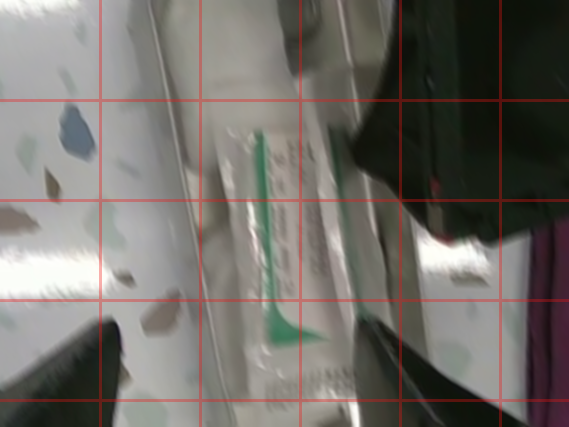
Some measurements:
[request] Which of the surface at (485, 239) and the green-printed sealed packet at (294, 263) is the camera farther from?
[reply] Comparing how far the surface at (485, 239) and the green-printed sealed packet at (294, 263) are from the camera, the farther is the green-printed sealed packet at (294, 263).
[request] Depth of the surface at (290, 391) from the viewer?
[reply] The camera sees the surface at (290, 391) at a depth of 0.268 m.
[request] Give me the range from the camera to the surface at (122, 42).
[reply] The distance between the lens and the surface at (122, 42) is 0.271 m.
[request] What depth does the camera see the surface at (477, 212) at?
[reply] The range from the camera to the surface at (477, 212) is 0.195 m.
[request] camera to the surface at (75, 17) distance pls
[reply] In this image, the depth of the surface at (75, 17) is roughly 0.267 m.
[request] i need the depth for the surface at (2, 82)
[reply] The distance from the camera to the surface at (2, 82) is 0.267 m.
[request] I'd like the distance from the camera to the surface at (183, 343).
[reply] The surface at (183, 343) appears at a camera distance of 0.297 m.
